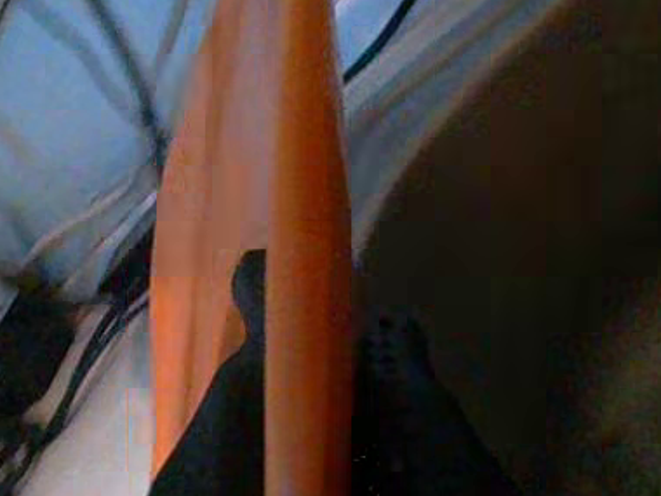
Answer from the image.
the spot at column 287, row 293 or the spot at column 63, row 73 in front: The spot at column 287, row 293
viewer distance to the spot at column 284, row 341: 6.5 centimeters
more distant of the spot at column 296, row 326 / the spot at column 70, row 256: The spot at column 70, row 256
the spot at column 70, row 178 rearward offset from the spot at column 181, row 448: 49.8 centimeters
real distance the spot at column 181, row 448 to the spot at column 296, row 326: 1.7 centimeters
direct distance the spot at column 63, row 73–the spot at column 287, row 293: 46.8 centimeters
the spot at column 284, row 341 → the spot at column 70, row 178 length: 54.7 centimeters
